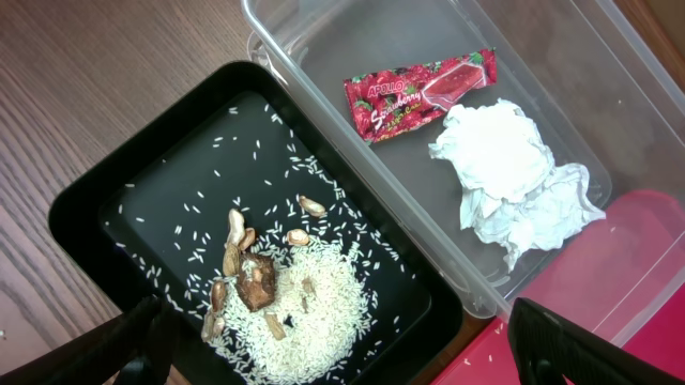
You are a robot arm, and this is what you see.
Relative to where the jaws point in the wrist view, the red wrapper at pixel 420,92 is 19 mm up.
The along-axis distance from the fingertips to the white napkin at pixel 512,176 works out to 194 mm.
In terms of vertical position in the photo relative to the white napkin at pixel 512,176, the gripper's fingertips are further down.
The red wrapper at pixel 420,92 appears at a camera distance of 295 mm.
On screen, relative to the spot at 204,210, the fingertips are lower.
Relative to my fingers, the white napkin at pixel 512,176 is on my right.
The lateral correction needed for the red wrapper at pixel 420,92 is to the right.
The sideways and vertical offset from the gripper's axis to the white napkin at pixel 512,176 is 141 mm right and 42 mm down.
